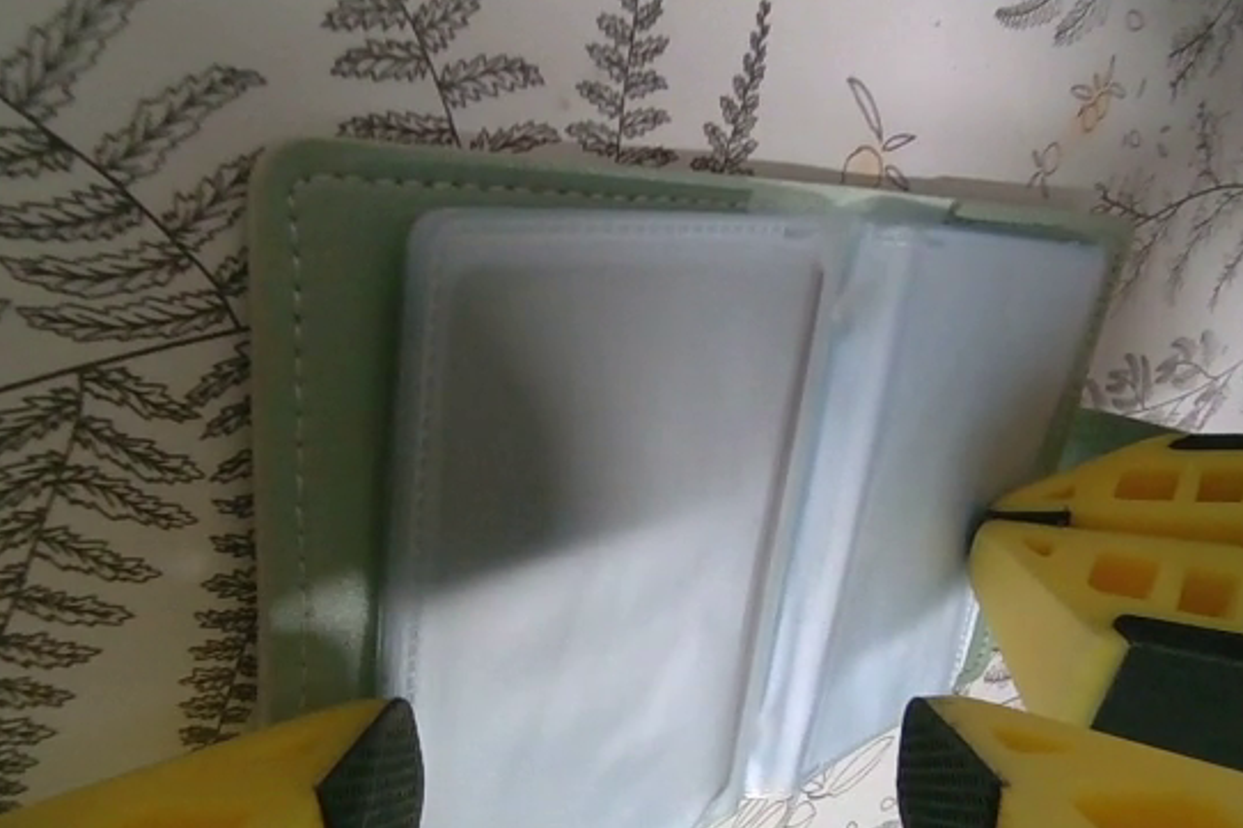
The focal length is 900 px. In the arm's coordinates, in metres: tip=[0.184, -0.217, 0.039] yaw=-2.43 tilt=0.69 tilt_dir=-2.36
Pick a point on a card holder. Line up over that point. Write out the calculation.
Card holder: pixel (698, 455)
Where the gripper would land: (545, 640)
Gap right in the picture ≈ 0.024 m
Gap up in the picture ≈ 0.017 m
Picture right, in the arm's axes = (cos(yaw), sin(yaw)) = (cos(-2.43), sin(-2.43)) = (-0.757, -0.653)
Picture up, in the arm's axes = (-sin(yaw), cos(yaw)) = (0.653, -0.757)
Move = gap right * picture right + gap up * picture up = 0.024 * (-0.757, -0.653) + 0.017 * (0.653, -0.757) = (-0.007, -0.029) m
Target = tip + move = (0.184, -0.217) + (-0.007, -0.029) = (0.177, -0.246) m
Distance to move = sqrt((-0.007)^2 + (-0.029)^2) = 0.030 m
Lined up before the move (within 0.02 m)? 0.030 >= 0.02, so no
